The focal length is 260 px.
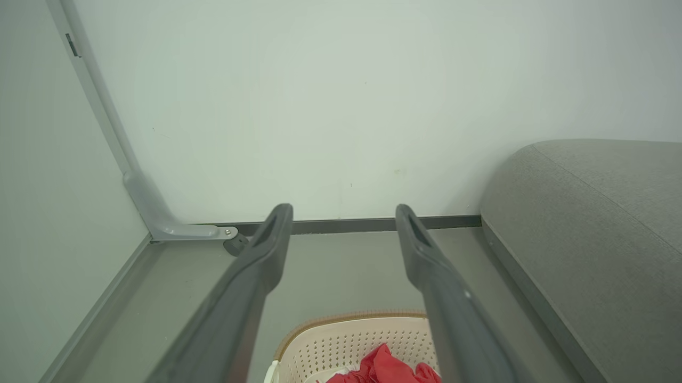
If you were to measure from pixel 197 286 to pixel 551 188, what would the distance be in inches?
32.03

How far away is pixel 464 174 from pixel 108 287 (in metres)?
0.884

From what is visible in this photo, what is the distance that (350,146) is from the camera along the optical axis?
2.080 feet

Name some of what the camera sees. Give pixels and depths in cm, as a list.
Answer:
- bright red crumpled clothing (383, 367): 42.5 cm
- oval cream-white perforated plastic basket (341, 340): 45.6 cm

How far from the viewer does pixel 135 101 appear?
0.526m

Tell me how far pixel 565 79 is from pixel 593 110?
142 millimetres

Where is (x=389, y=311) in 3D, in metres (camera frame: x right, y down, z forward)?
(0.082, 0.189, 0.450)

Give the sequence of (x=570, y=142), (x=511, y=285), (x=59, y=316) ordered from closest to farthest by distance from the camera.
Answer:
(x=59, y=316) → (x=570, y=142) → (x=511, y=285)

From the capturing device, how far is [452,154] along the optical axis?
674 millimetres

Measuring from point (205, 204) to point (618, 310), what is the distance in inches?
34.36

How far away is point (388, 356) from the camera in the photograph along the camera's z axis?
1.468ft

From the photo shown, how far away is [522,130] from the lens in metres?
0.651

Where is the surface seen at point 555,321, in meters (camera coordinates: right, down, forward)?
(0.420, 0.234, 0.496)

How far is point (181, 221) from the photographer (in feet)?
2.356

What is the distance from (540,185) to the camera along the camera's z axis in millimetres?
536

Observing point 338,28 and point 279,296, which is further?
point 279,296

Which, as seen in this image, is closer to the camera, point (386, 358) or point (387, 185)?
point (386, 358)

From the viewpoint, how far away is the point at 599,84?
1.936 ft
